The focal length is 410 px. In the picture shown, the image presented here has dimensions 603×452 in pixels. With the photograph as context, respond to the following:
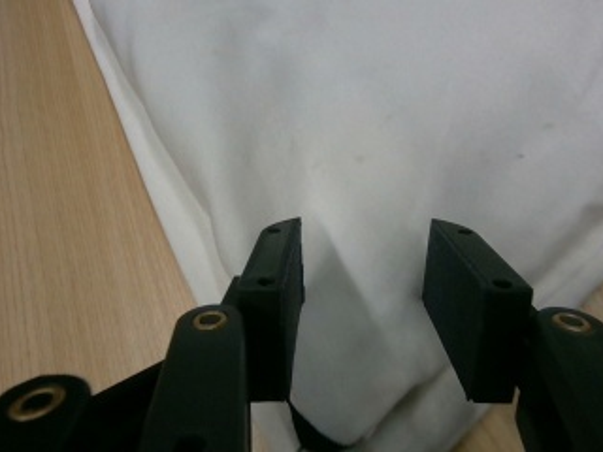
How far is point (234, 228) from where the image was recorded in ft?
0.340

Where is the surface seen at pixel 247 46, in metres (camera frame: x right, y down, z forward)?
(-0.019, -0.066, 0.151)

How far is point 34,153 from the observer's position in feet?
0.532

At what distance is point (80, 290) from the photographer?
5.17 inches

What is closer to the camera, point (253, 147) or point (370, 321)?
point (370, 321)

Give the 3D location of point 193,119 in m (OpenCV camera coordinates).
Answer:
(-0.033, -0.032, 0.126)

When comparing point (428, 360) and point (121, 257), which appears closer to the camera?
point (428, 360)

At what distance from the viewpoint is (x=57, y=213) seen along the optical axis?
0.147m

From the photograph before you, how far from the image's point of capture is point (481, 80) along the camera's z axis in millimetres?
126

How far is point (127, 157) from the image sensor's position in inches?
6.02

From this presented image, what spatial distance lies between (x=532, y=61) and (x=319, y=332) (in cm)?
11.0

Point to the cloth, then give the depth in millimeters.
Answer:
(447, 104), 123 millimeters

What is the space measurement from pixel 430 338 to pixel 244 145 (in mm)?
73

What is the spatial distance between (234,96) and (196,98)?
0.012 m

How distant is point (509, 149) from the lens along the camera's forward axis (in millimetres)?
110

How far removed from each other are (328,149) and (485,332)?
70 millimetres

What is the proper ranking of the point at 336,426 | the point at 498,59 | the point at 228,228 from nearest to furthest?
the point at 336,426 → the point at 228,228 → the point at 498,59

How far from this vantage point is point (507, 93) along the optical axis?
121mm
